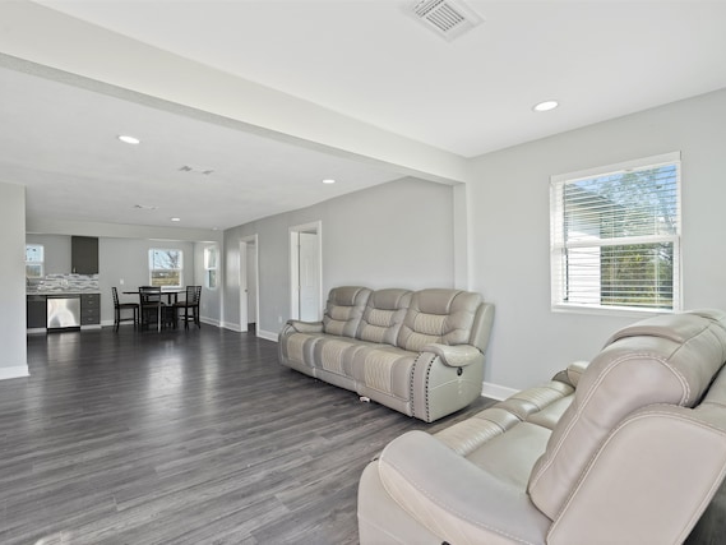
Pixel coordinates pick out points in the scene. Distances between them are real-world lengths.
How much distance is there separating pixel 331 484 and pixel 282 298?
4.59 meters

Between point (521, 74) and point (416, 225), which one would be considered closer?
point (521, 74)

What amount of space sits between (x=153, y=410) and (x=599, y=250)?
13.3 feet

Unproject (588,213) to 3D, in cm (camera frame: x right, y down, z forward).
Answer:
(183, -47, 294)

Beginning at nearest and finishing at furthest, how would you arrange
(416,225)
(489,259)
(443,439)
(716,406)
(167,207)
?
(716,406), (443,439), (489,259), (416,225), (167,207)

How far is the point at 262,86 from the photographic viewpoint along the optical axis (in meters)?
2.21

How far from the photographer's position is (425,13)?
5.26ft

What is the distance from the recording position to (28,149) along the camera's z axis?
10.4 feet

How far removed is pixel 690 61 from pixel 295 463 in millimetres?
3304

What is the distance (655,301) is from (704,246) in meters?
0.47

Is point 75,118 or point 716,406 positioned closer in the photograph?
point 716,406

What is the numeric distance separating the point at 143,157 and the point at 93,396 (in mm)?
2426

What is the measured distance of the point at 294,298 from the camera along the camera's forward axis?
20.5ft

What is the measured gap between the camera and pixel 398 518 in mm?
1302

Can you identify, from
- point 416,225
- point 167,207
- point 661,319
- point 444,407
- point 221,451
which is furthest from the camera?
point 167,207

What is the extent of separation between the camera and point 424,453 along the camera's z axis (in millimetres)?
1153

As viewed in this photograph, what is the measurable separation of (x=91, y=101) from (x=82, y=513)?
93.6 inches

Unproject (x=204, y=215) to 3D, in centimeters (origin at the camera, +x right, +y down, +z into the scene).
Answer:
(-279, -101, 641)

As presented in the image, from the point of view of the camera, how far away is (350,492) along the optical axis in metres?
2.04

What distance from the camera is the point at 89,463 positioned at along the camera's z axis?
236 centimetres

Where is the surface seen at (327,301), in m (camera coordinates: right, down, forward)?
(-0.50, 0.41, 5.05)

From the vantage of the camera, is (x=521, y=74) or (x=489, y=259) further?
(x=489, y=259)

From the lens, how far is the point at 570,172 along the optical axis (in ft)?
9.78
